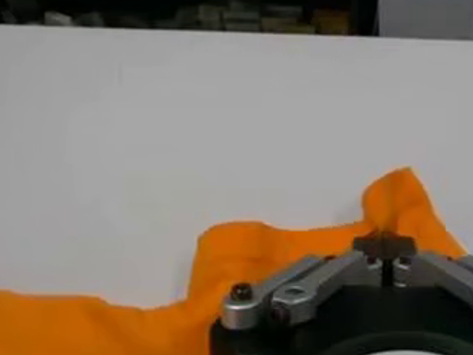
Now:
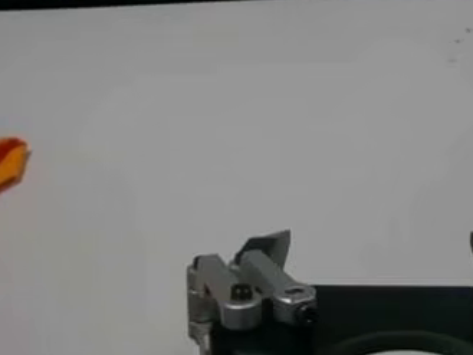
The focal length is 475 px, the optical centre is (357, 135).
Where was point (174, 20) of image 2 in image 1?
[124, 68]
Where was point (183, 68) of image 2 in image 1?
[104, 184]
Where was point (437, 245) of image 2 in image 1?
out of view
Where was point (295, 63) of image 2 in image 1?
[305, 200]
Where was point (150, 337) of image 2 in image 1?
out of view
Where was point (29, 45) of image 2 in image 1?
out of view
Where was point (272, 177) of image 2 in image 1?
out of view
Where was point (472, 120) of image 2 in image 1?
out of view
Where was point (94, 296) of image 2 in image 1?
out of view
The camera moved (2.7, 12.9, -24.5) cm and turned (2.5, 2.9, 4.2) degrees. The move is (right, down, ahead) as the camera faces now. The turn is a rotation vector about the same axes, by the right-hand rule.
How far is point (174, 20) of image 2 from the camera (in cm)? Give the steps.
Match in image 1: (124, 68)
Lens distortion: small
With the camera's turn undone = (124, 68) rotated by (-2.5, -2.9, -4.2) degrees = (91, 106)
Parallax in y = 106 - 20 = 86 px
Pixels from centre = 106 - 135 = -29 px
Depth = (focal length × move down - pixels from centre × move ahead) / parallax = (475 × 12.9 - (-29) × (-24.5)) / 86 = (6127.5 - 710.5) / 86 = 5417 / 86 = 63.0 cm
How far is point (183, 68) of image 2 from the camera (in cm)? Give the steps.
Match in image 1: (104, 184)
Lens distortion: small
With the camera's turn undone = (104, 184) rotated by (-2.5, -2.9, -4.2) degrees = (76, 227)
Parallax in y = 227 - 68 = 159 px
Pixels from centre = 227 - 135 = 92 px
Depth = (focal length × move down - pixels from centre × move ahead) / parallax = (475 × 12.9 - 92 × (-24.5)) / 159 = (6127.5 - (-2254)) / 159 = 8381.5 / 159 = 52.7 cm
